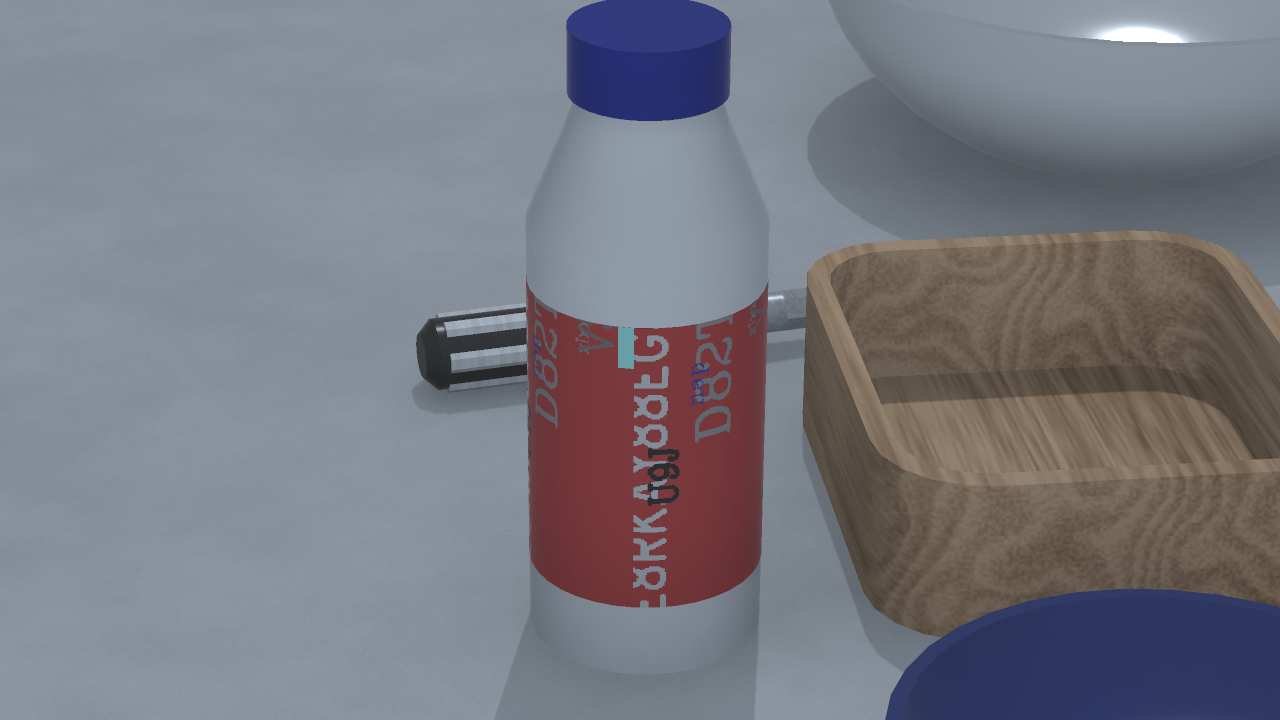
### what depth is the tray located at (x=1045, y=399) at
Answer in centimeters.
68.0 centimeters

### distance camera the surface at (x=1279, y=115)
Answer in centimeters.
75.7 centimeters

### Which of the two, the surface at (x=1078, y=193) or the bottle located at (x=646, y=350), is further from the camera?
the surface at (x=1078, y=193)

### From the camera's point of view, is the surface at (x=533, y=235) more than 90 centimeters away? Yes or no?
no

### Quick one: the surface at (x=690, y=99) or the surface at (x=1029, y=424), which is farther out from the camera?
the surface at (x=1029, y=424)

